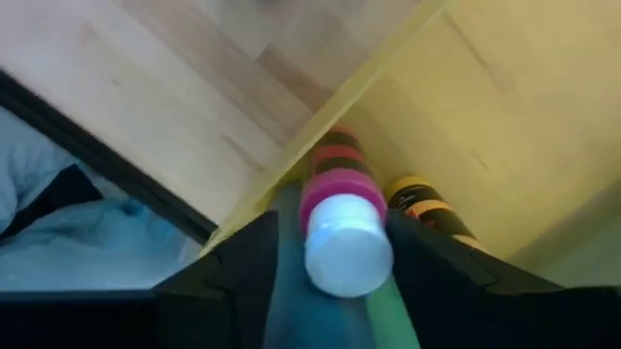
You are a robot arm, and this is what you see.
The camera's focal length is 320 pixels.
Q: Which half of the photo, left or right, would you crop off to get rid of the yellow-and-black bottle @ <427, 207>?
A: right
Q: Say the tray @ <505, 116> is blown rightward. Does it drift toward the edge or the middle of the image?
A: the edge
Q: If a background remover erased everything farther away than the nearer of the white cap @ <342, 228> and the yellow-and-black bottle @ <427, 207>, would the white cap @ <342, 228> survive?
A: yes
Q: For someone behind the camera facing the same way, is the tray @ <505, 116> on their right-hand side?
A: yes
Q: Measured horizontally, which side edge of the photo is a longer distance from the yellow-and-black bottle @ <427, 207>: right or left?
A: left
